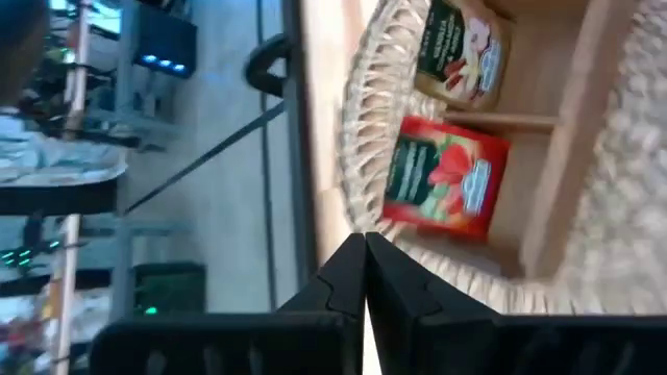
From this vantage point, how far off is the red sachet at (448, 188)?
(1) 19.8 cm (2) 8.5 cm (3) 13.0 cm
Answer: 1
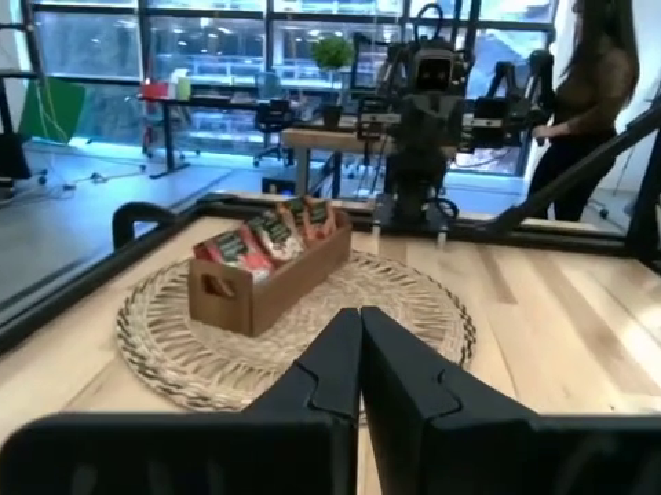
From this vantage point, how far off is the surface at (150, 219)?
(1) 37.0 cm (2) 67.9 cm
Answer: 2
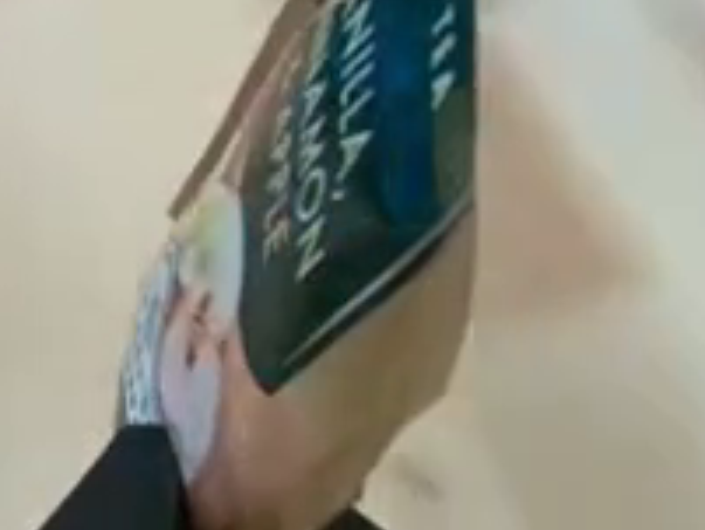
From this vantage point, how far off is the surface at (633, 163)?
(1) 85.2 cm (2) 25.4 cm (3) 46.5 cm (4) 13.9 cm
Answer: 2
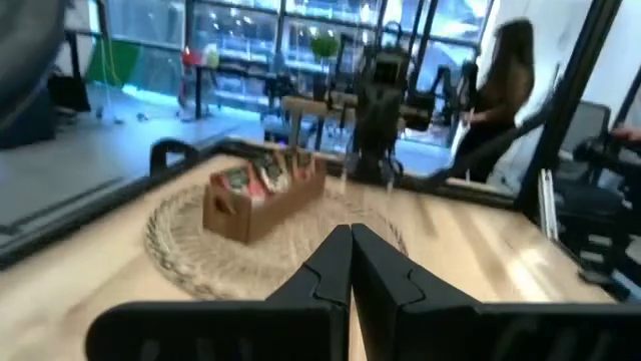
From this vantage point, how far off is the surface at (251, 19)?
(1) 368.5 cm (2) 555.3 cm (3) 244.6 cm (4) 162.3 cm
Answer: 1
